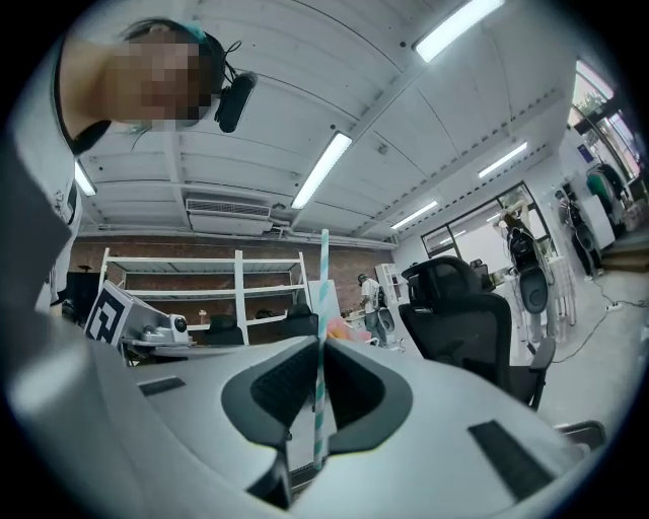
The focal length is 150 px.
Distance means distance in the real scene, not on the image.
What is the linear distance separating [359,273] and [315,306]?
1.863m

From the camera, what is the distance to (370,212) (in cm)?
315.8

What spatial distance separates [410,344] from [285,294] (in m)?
2.313

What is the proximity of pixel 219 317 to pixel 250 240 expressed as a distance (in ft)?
5.594

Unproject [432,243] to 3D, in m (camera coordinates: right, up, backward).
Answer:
(3.136, 0.396, -3.927)

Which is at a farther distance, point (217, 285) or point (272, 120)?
point (217, 285)

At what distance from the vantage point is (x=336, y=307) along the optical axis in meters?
2.403

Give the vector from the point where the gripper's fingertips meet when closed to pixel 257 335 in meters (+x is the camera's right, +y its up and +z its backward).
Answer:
(-1.028, -1.129, -1.954)

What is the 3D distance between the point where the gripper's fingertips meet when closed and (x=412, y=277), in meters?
0.496

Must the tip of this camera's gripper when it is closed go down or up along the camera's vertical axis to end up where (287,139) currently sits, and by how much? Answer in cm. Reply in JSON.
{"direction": "up", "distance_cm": 133.7}

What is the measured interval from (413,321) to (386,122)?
6.629 feet

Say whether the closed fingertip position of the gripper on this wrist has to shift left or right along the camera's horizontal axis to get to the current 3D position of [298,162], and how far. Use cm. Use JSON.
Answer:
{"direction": "left", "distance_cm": 32.6}

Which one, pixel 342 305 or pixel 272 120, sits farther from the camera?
pixel 342 305

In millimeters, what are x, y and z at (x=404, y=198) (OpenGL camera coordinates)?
(1608, 1209, -2802)

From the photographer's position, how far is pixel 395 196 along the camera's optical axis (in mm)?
2742

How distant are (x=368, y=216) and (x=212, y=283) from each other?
3.273 m

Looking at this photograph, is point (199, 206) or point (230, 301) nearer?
point (199, 206)

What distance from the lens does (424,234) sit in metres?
4.098

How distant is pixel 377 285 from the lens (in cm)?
260.6

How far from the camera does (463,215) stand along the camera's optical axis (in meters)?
3.102

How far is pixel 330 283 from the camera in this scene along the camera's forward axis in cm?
251.9

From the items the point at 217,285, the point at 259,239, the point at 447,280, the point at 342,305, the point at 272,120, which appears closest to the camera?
the point at 447,280

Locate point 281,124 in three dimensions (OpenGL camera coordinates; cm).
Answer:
(-44.1, 134.0, -121.5)

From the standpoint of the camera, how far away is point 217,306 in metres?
1.925

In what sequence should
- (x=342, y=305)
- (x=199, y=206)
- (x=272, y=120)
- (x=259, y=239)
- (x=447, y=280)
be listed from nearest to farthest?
(x=447, y=280)
(x=272, y=120)
(x=199, y=206)
(x=259, y=239)
(x=342, y=305)

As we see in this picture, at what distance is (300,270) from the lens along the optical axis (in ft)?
7.736

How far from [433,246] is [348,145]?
13.152 feet
